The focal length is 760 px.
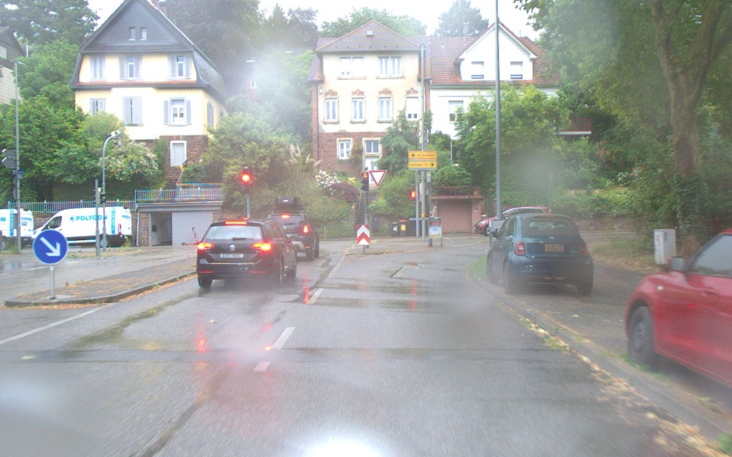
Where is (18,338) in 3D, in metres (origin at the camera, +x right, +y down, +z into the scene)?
(-6.00, 1.81, 13.53)

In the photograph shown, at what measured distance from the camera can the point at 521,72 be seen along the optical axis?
59.3m

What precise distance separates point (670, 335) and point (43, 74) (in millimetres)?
59024

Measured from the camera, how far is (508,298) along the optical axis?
1405 cm

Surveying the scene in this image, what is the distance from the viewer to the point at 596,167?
54.5 metres

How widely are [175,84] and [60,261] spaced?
4770cm

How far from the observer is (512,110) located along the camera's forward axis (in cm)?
5216

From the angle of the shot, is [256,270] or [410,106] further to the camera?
[410,106]

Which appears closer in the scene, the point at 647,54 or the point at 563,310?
the point at 563,310

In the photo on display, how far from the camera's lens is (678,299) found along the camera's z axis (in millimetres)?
6840

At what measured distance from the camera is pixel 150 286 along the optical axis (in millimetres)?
16020

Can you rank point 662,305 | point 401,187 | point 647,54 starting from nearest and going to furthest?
1. point 662,305
2. point 647,54
3. point 401,187

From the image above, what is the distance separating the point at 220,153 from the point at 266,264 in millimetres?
37482

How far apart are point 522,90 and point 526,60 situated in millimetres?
4278

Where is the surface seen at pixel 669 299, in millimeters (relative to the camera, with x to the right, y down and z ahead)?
(2871, 642, 7076)

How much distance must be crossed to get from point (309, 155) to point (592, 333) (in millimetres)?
55709

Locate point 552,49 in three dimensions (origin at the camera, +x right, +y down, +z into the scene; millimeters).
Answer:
(5959, -5460, 24048)

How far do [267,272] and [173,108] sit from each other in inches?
1843

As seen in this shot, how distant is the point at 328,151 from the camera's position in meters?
59.5

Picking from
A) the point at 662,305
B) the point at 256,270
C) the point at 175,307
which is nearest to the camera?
the point at 662,305

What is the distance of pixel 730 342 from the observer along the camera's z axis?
19.4 feet

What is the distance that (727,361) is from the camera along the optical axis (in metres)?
5.79

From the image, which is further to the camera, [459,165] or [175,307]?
[459,165]
